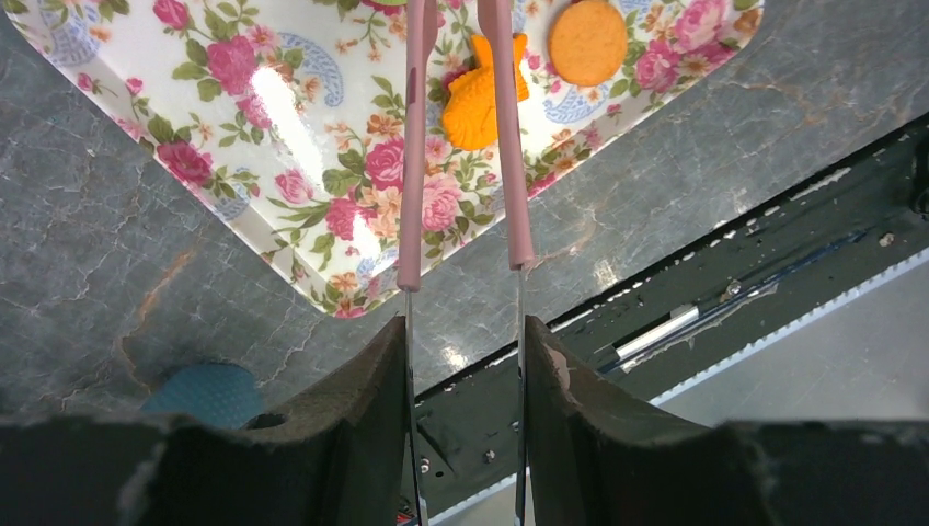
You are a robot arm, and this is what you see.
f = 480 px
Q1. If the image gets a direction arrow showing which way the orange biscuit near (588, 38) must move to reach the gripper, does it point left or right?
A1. Left

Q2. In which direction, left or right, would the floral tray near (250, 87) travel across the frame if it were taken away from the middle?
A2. Left

